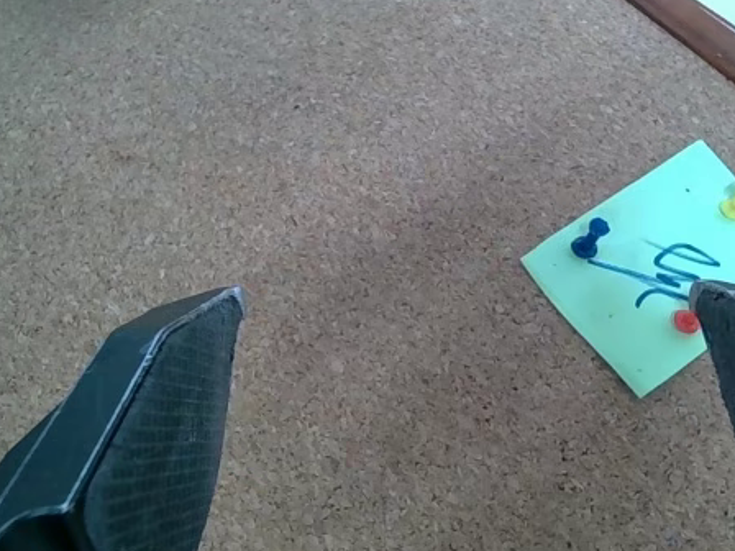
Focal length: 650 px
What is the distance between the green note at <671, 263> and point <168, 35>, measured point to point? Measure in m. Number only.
0.197
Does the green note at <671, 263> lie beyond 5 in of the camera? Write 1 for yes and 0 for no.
1
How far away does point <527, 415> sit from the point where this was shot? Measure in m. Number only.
0.170
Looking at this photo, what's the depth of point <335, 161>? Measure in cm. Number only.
21.4
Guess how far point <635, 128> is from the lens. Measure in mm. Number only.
210
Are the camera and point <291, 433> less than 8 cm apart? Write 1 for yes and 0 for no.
0
